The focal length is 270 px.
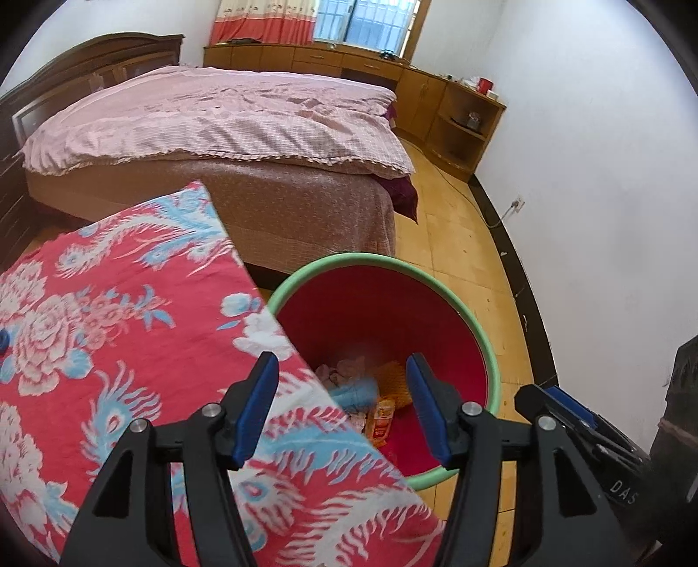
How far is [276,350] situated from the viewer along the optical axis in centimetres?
18.6

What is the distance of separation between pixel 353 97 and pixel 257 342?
1.30m

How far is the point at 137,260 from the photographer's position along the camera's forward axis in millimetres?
206

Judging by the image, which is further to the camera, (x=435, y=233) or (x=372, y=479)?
(x=435, y=233)

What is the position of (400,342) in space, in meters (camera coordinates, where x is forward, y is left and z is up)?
(0.385, -0.081, -0.079)

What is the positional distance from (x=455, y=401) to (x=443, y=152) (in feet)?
8.38

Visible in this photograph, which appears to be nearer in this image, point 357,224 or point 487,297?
point 357,224

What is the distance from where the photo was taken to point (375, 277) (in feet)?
1.02

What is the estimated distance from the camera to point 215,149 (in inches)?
21.96

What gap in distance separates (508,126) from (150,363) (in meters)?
2.24

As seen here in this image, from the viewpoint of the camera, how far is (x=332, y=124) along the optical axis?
0.61m

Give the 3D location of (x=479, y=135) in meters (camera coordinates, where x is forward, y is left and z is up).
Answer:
(1.730, -1.086, 1.249)

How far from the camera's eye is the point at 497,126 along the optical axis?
1600mm

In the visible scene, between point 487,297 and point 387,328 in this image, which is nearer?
point 387,328

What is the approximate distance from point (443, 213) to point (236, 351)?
1626mm

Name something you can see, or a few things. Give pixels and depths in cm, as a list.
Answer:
- pink-covered bed (218,122): 57.8 cm
- orange packet (382,421): 36.8 cm
- red floral cloth (131,349): 15.4 cm

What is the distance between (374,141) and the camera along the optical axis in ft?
1.96

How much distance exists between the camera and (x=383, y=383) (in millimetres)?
427
